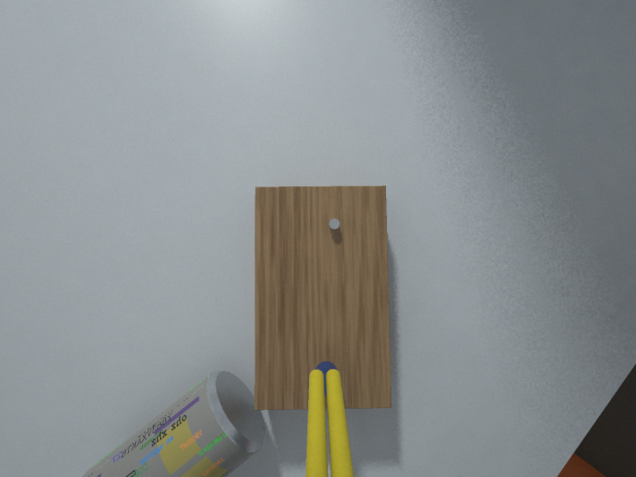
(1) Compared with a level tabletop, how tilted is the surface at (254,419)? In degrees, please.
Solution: 90
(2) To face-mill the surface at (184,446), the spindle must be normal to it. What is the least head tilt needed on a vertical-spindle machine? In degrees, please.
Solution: 15
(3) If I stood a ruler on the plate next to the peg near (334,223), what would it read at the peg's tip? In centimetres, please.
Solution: 0.8
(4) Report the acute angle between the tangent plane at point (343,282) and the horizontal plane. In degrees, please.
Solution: 0
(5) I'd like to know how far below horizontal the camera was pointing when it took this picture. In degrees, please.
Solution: 86
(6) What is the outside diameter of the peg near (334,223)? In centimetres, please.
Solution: 0.8
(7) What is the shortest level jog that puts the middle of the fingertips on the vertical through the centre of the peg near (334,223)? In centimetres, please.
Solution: 7.4
